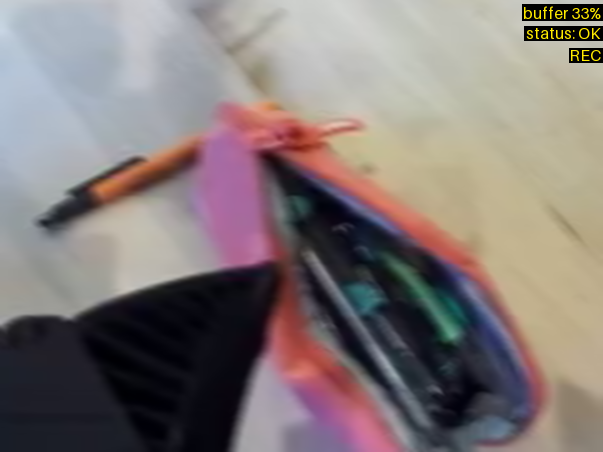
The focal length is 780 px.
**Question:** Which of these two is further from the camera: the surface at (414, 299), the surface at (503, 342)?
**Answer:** the surface at (414, 299)

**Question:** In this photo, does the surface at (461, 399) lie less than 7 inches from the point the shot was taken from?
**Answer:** no

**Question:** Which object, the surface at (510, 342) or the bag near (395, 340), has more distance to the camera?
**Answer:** the bag near (395, 340)

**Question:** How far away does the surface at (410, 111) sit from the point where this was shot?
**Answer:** 18.5 inches

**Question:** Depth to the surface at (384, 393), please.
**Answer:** 15.3 inches

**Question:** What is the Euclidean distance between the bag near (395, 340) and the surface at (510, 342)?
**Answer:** 2.9 inches

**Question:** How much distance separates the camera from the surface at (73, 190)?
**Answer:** 18.4 inches

